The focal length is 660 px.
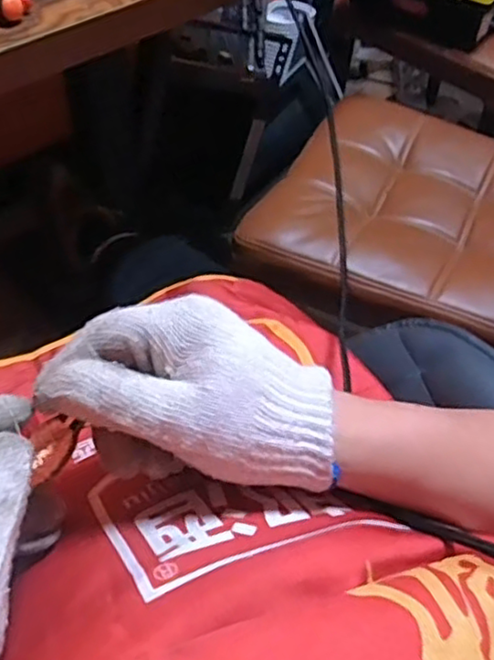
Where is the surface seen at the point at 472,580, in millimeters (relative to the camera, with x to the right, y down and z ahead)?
(81, 89, 239)

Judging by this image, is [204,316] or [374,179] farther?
[374,179]

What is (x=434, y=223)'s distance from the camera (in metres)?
0.926

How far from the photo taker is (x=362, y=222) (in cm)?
93.0

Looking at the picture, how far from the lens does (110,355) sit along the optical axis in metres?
0.313

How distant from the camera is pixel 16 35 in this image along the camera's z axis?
1.934 feet

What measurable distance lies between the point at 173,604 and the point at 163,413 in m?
0.077

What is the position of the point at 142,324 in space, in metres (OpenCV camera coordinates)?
(-0.048, -0.003, 0.310)

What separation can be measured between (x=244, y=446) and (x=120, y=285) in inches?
26.54

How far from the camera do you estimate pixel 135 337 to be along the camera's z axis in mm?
310

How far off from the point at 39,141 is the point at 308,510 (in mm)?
1142

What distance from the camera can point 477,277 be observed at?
85.6cm

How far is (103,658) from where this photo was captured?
0.261 metres

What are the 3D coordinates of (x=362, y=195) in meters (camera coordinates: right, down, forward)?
(0.167, -0.196, 0.948)

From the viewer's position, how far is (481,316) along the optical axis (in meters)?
0.811

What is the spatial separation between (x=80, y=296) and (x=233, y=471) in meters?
0.991

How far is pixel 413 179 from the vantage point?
96.7 cm

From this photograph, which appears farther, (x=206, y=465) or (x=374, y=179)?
(x=374, y=179)

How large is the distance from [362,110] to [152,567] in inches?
34.41

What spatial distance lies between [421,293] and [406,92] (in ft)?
3.769
